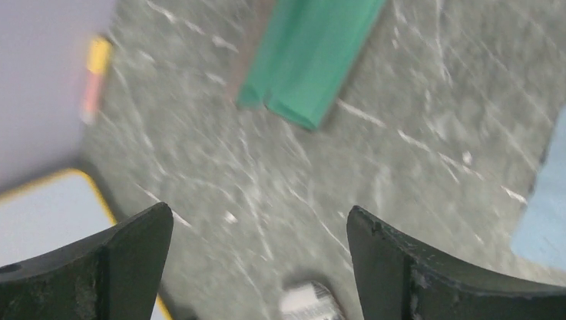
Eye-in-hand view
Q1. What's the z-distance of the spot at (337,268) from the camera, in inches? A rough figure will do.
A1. 14 in

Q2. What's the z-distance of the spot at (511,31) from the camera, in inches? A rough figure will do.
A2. 11 in

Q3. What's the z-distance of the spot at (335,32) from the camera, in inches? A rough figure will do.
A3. 13 in

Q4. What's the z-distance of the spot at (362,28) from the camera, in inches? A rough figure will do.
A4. 12 in

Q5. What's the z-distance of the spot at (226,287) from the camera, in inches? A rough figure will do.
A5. 16 in

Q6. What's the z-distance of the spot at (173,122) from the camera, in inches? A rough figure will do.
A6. 16 in

